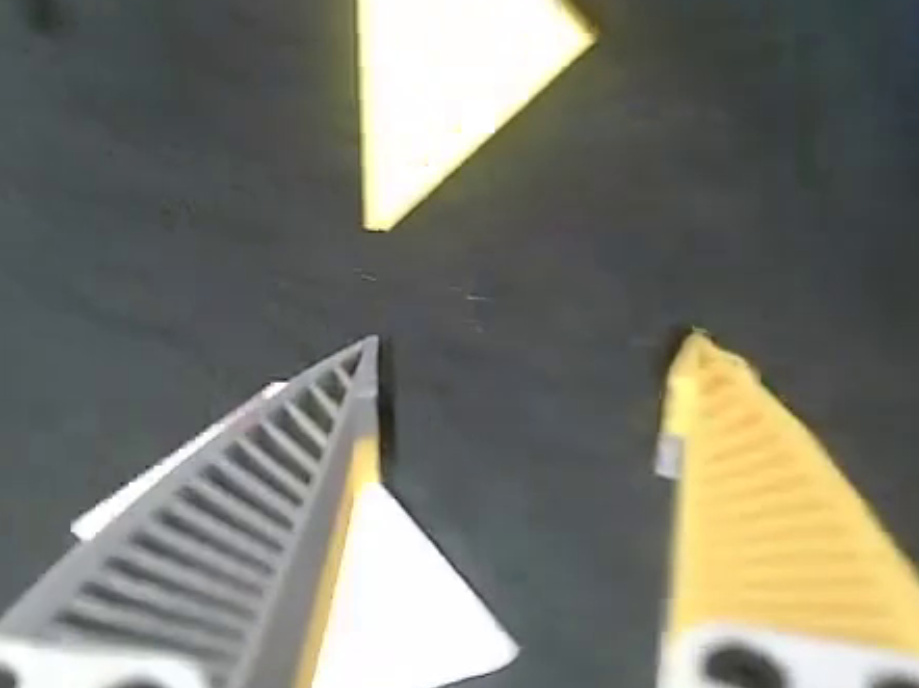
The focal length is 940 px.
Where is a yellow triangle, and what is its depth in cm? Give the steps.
Pixel: (468, 34)
Edges: (359, 12), (571, 6)
Size in the image = sqrt((571 - 359)**2 + (12 - 6)**2) = 212 px
Actual size ~ 5.0 cm
Depth = focal length * actual size / size in the image = 940 * 5.0 / 212 = 22.2 cm
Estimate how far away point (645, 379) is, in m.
0.234
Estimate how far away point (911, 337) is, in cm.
21.3
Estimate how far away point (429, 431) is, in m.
0.256
